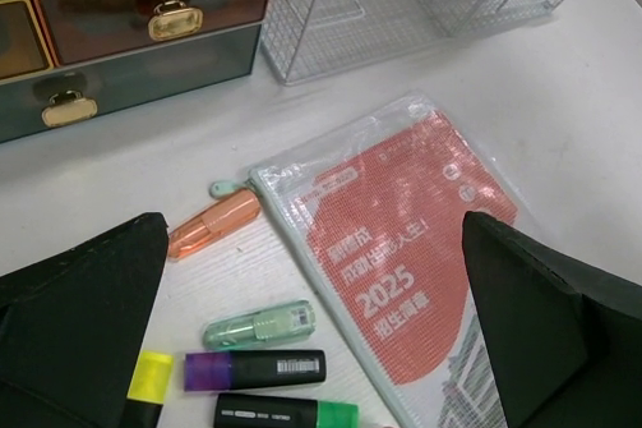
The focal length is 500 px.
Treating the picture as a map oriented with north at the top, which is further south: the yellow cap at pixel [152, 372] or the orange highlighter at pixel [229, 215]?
the yellow cap

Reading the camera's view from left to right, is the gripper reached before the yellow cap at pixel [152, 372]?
no

